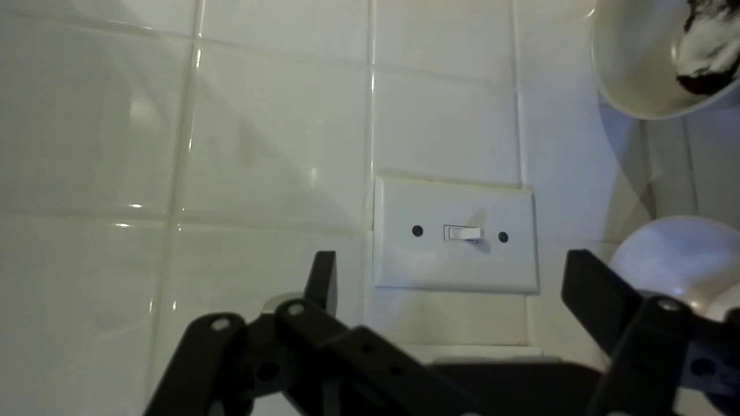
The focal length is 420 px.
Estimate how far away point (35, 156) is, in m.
0.231
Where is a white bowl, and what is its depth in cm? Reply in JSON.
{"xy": [621, 86], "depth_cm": 29.5}
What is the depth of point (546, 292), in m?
0.286
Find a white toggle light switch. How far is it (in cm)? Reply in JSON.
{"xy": [464, 234], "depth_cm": 27.3}
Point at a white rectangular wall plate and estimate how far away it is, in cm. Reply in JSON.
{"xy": [399, 262], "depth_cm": 26.0}
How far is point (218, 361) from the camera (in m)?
0.094
